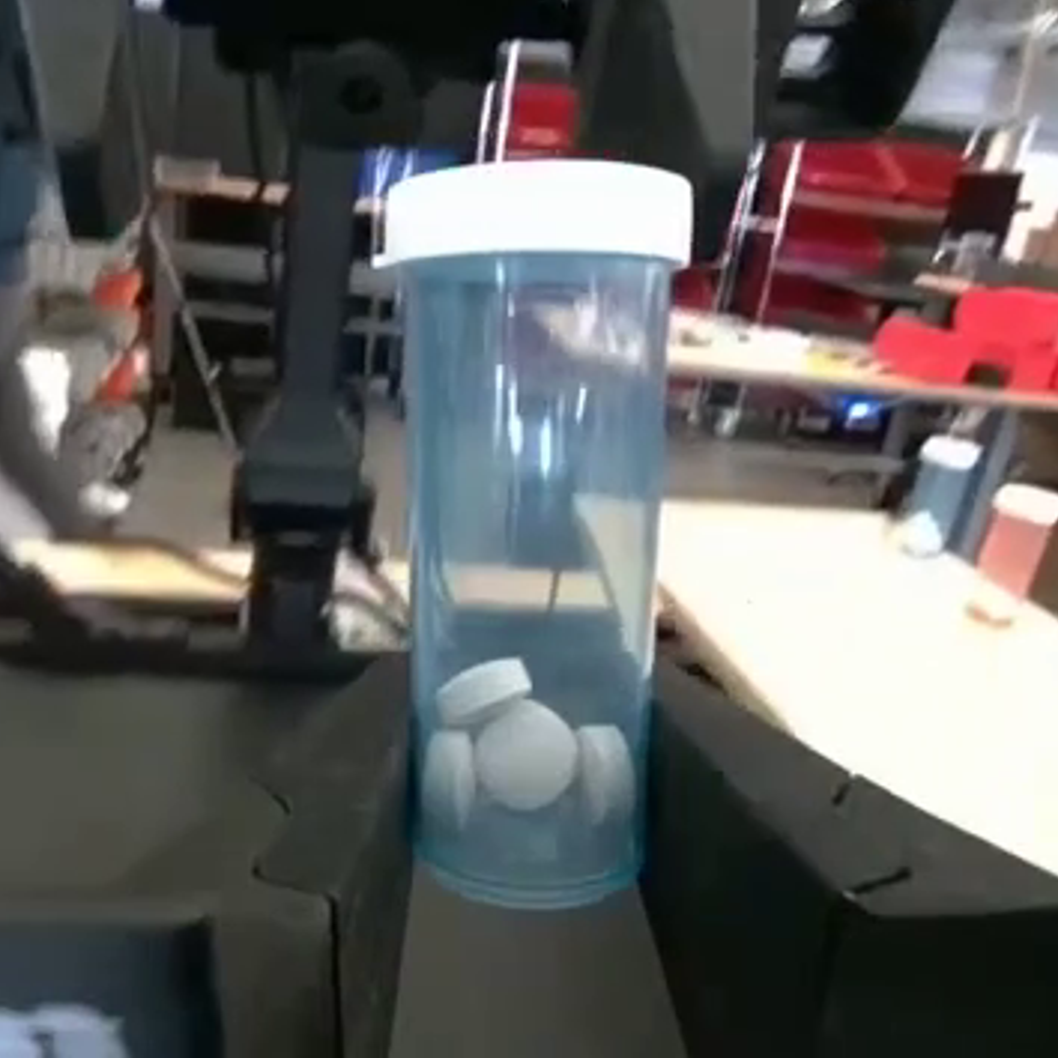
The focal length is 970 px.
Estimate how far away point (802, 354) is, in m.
2.766
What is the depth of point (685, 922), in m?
0.082
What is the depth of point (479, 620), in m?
0.088
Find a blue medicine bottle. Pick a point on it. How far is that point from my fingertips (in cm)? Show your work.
Where the fingertips would meet: at (510, 689), depth ≈ 10.9 cm
Blue medicine bottle: at (530, 551), depth ≈ 8.6 cm
Ahead = object depth - fingertip depth = 8.6 - 10.9 = -2.3 cm
Right of the fingertips ≈ 0.0 cm
Down from the fingertips ≈ -1.6 cm
Total distance = √(ahead² + right² + down²) = √((-2.3)² + 0.0² + (-1.6)²) = 2.8 cm
